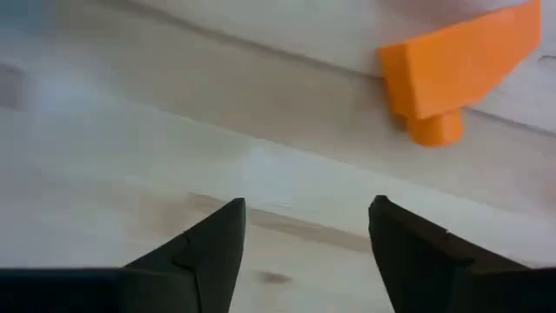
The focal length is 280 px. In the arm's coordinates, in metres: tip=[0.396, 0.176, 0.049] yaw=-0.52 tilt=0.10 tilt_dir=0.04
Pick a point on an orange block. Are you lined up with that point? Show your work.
Orange block: at (448, 64)
Where the gripper would land: (288, 159)
Offset right in the picture ≈ 0.070 m
Offset up in the picture ≈ 0.054 m
Picture right, in the arm's axes = (cos(yaw), sin(yaw)) = (cos(-0.52), sin(-0.52)) = (0.868, -0.497)
Picture up, in the arm's axes = (-sin(yaw), cos(yaw)) = (0.497, 0.868)
Move = offset right * picture right + offset up * picture up = 0.070 * (0.868, -0.497) + 0.054 * (0.497, 0.868) = (0.088, 0.012) m
New position = tip + move = (0.396, 0.176) + (0.088, 0.012) = (0.484, 0.188) m
Distance to move = sqrt(0.088^2 + 0.012^2) = 0.089 m
Lined up (within 0.02 m)? 0.089 >= 0.02, so no
